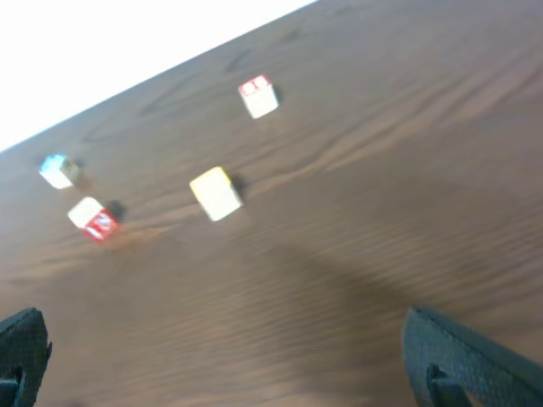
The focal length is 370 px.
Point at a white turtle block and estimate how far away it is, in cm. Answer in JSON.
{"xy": [212, 187], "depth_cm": 32.1}
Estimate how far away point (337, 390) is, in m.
0.210
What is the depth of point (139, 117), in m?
0.524
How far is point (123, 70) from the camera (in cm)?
60.4
